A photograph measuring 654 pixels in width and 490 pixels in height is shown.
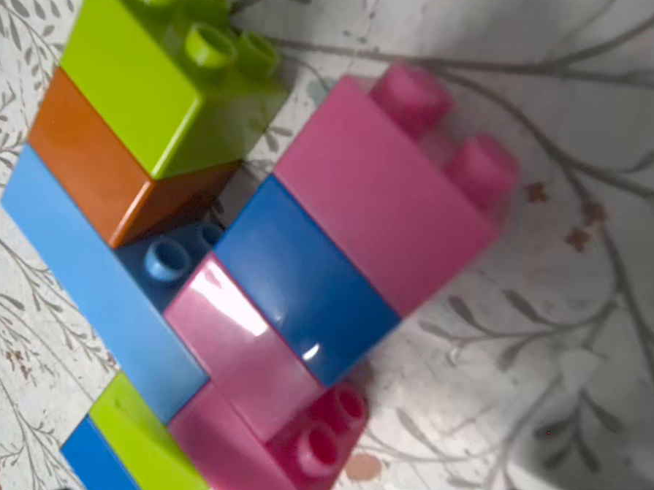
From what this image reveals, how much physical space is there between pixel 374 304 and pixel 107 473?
0.083 metres

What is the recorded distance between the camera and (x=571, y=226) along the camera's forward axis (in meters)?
0.095

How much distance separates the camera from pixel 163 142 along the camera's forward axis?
0.088 metres

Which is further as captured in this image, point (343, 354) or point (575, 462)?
point (575, 462)

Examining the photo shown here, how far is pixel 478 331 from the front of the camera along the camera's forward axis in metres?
0.106

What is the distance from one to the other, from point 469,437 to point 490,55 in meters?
0.075

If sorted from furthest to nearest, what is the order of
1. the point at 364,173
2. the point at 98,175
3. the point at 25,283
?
1. the point at 25,283
2. the point at 98,175
3. the point at 364,173

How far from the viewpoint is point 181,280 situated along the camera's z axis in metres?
0.105

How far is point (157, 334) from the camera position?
0.099 m

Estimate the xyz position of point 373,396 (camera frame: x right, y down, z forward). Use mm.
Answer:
(11, 34, 119)

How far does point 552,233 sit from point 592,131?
0.060 feet

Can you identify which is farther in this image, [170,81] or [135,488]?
[135,488]

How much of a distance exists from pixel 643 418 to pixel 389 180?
0.222ft

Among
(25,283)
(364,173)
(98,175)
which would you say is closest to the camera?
(364,173)

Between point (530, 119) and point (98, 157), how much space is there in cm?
8.3

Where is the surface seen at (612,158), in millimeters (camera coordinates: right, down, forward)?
(50, -14, 90)

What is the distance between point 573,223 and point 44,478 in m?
0.199

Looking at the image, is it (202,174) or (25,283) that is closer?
(202,174)

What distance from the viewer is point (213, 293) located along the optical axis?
0.091 metres

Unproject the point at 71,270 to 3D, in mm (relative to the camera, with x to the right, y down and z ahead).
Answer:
(-57, 5, 105)

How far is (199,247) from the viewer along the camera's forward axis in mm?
114

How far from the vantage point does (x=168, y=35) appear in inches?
3.43

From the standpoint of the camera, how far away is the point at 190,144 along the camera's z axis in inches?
3.55
